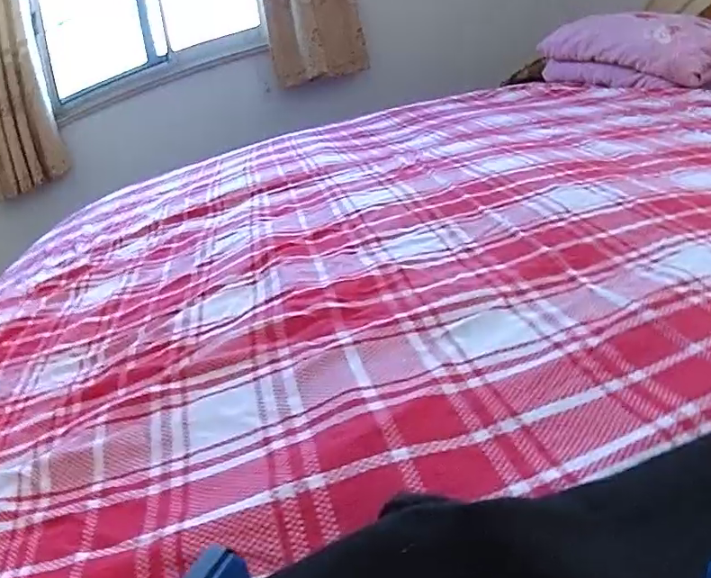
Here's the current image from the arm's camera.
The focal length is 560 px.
> Find the red plaid bedspread and give the pixel. Format: JSON
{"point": [446, 320]}
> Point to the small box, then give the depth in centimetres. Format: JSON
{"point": null, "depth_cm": null}
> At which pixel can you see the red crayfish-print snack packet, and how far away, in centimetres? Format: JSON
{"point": null, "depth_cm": null}
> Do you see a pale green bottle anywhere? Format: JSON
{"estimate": false}
